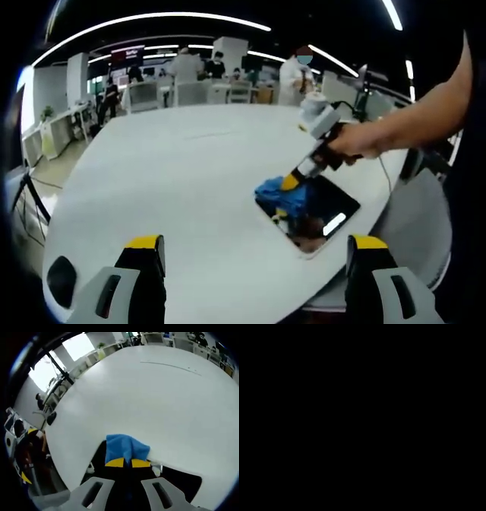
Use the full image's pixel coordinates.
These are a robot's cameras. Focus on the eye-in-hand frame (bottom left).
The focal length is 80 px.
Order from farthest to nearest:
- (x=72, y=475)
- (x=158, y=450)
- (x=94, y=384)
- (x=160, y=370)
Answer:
(x=94, y=384)
(x=160, y=370)
(x=72, y=475)
(x=158, y=450)

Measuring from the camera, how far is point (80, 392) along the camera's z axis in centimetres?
32.3

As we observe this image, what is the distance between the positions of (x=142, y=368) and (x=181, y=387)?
178mm

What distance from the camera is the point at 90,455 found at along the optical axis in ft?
0.522

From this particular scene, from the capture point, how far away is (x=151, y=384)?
0.202 m

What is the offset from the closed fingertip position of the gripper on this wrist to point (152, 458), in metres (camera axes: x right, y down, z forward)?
(0.040, 0.007, -0.006)

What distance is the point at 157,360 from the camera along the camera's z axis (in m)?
0.276

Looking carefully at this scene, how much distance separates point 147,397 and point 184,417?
0.335ft

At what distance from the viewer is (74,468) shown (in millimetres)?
155

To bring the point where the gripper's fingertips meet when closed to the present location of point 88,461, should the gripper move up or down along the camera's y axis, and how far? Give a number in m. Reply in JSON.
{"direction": "down", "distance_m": 0.035}

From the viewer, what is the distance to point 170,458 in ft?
0.363

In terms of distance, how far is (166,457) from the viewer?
4.50 inches

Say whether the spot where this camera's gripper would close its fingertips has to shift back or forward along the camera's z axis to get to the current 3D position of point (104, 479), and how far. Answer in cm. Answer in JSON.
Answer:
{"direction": "back", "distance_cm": 7.1}

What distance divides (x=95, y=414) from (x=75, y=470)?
16.7 cm

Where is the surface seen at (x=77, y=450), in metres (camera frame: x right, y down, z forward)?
(-0.122, 0.076, 0.177)

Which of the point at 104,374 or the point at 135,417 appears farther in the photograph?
the point at 104,374

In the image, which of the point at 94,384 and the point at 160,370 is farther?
the point at 94,384

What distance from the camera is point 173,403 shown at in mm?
154

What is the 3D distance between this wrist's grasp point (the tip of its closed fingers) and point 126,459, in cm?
2.9

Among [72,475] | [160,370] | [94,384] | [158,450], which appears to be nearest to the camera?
[158,450]

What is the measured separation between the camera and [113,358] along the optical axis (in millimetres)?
461

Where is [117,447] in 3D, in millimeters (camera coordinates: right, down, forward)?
(-8, 40, 122)

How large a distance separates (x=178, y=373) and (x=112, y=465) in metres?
0.347

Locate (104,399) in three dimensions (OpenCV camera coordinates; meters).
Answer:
(-0.057, -0.071, 0.229)

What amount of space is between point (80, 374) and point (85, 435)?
450.5 centimetres

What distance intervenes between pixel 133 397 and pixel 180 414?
0.402 ft

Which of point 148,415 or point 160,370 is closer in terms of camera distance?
point 148,415
